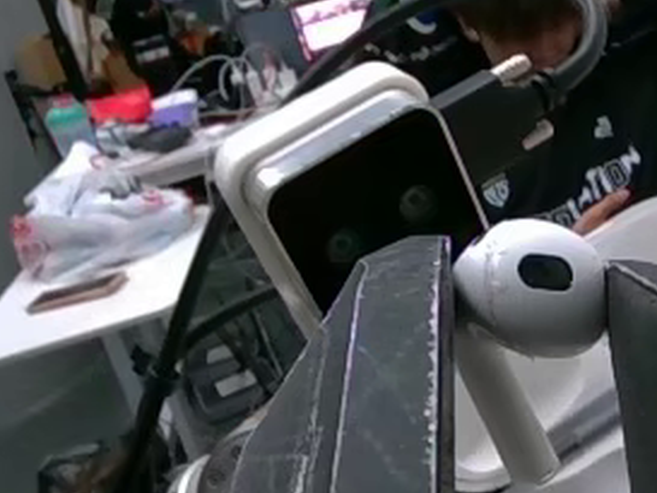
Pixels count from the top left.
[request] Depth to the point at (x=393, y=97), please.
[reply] That's 7.5 inches.
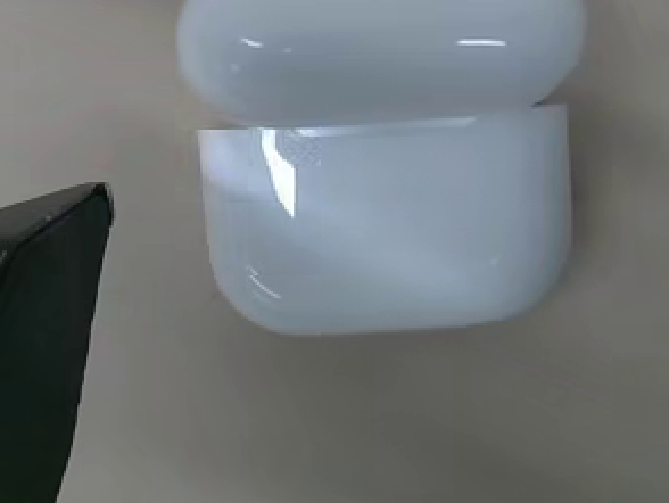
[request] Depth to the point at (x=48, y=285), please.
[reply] That's 3.2 inches.
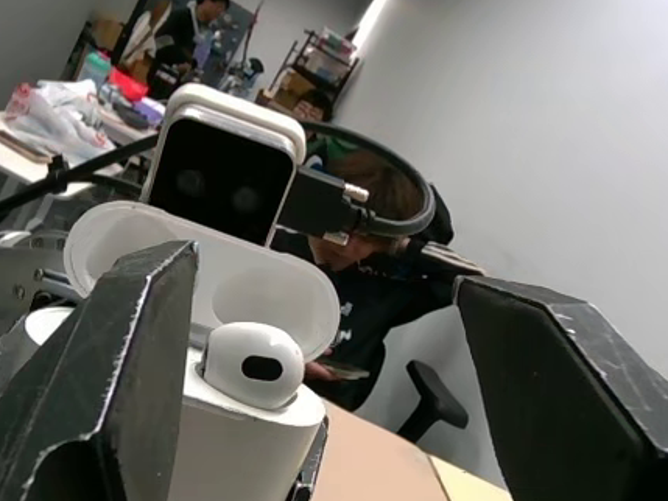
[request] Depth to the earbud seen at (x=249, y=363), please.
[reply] That's 5.5 inches.
